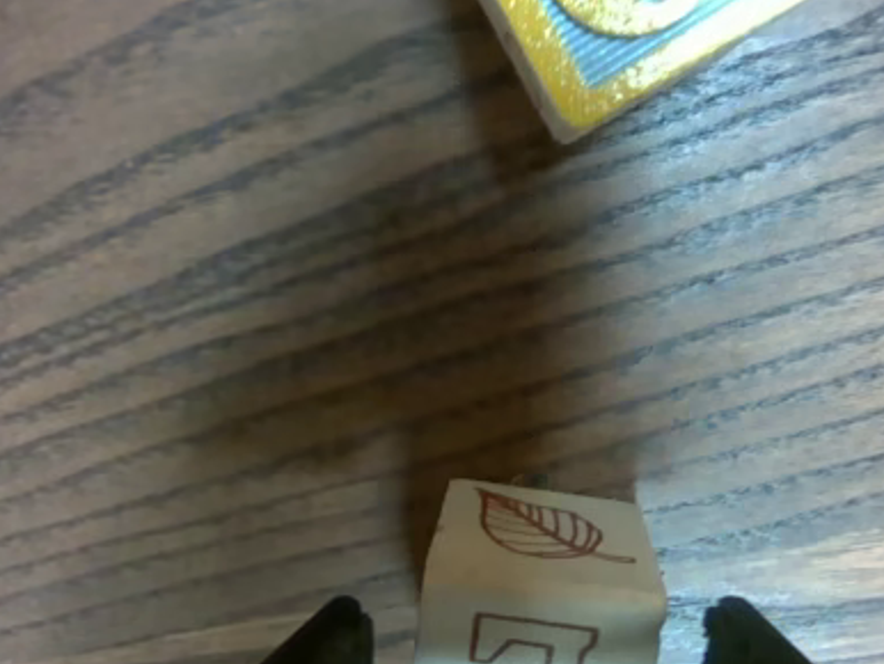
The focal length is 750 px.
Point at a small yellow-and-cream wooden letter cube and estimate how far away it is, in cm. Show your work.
Position in the image: (541, 614)
Edges: (421, 622), (655, 652)
Apparent span = sqrt((655 - 421)^2 + (652 - 622)^2) = 236 px
Real span ≈ 2.9 cm
Depth = focal length * real span / apparent span = 750 * 2.9 / 236 = 9.2 cm
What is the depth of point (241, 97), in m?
0.105
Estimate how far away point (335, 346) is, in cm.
11.4
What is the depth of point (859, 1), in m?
0.100
